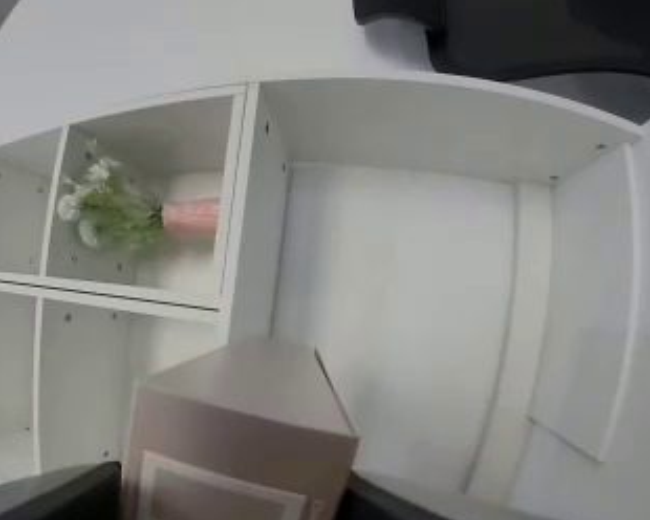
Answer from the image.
Camera distance of the box seen at [235, 472] (cm)? -> 6.1 centimeters or so.
which is nearer, the spot at pixel [242, 135] or the spot at pixel [254, 453] -> It's the spot at pixel [254, 453].
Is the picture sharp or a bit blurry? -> It is a bit soft and blurry, with little fine detail.
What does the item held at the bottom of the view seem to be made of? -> Cardboard or stiff paper
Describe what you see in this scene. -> A white shelving unit with several open compartments appears turned on its side in the view. One compartment holds a pink vase with white flowers and greenery, while the large compartment beside it is empty. A brownish-pink box is at the bottom between dark gripper parts, and part of a black object shows at the top right.
Looking from the camera, how much further away is the spot at pixel [361, 374] than the spot at pixel [481, 93] (cm)? -> It's 18.4 centimeters farther away.
